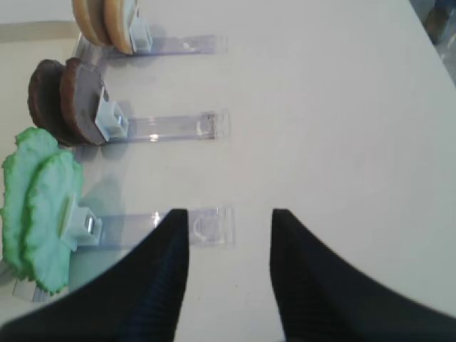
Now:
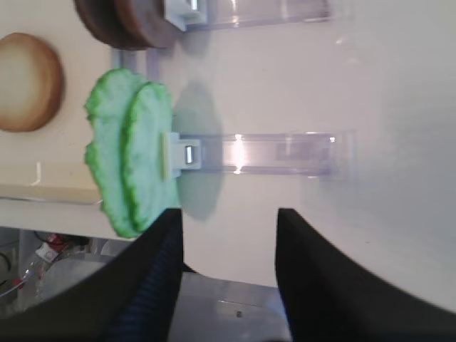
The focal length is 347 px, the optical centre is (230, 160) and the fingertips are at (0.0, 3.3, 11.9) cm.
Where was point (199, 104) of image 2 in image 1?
[108, 193]
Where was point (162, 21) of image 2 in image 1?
[92, 123]
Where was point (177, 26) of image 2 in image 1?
[102, 134]
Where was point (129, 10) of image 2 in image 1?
[70, 101]
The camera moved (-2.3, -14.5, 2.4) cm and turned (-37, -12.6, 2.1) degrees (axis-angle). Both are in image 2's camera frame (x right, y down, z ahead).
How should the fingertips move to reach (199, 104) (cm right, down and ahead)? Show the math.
In image 1: (108, 193)
Lens distortion: small
Corrected for the turn = (108, 193) rotated by (37, 12.6, -2.1) degrees = (176, -45)
Shift in y = -45 - 104 = -149 px
Pixels from centre = -45 - 160 = -205 px
Depth = (focal length * move down - pixels from centre * move ahead) / shift = (347 * (-14.5) - (-205) * 2.4) / (-149) = (-5031.5 - (-492)) / (-149) = -4539.5 / (-149) = 30.5 cm
Right of the camera = (x - centre x) * depth / focal length = (199 - 230) * 30.5 / 347 = -2.7 cm
Down from the camera = (y - centre y) * depth / focal length = (104 - 160) * 30.5 / 347 = -4.9 cm
From the fingertips = (right, down, depth) - fingertips = (-2.7, -4.9, 30.5) - (0.0, 3.3, 11.9) = (-2.7, -8.2, 18.6) cm
Between the fingers? no
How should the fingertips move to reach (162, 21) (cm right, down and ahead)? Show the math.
In image 1: (92, 123)
Lens distortion: small
Corrected for the turn = (92, 123) rotated by (37, 12.6, -2.1) degrees = (140, -144)
Shift in y = -144 - 21 = -165 px
Pixels from centre = -144 - 160 = -304 px
Depth = (focal length * move down - pixels from centre * move ahead) / shift = (347 * (-14.5) - (-304) * 2.4) / (-165) = (-5031.5 - (-729.6)) / (-165) = -4301.9 / (-165) = 26.1 cm
Right of the camera = (x - centre x) * depth / focal length = (162 - 230) * 26.1 / 347 = -5.1 cm
Down from the camera = (y - centre y) * depth / focal length = (21 - 160) * 26.1 / 347 = -10.5 cm
From the fingertips = (right, down, depth) - fingertips = (-5.1, -10.5, 26.1) - (0.0, 3.3, 11.9) = (-5.1, -13.8, 14.2) cm
Between the fingers? no
